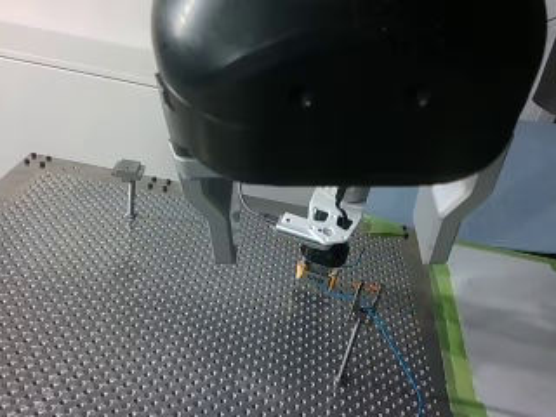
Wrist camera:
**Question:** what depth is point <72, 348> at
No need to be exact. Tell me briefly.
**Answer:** Around 68 centimetres.

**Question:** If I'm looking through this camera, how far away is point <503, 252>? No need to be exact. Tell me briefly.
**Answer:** Depth: 111 centimetres.

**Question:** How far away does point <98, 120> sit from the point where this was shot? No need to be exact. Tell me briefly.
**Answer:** Roughly 152 centimetres from the viewpoint.

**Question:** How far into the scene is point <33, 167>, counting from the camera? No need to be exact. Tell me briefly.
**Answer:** Approximately 104 centimetres.

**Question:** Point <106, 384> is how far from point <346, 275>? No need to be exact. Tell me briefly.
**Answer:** It comes to 44 centimetres.

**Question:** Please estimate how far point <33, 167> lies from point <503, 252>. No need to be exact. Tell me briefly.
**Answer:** About 97 centimetres apart.

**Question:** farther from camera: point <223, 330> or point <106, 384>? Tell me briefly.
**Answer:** Point <223, 330> is deeper.

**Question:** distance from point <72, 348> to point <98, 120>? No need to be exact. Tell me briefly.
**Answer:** About 98 centimetres.

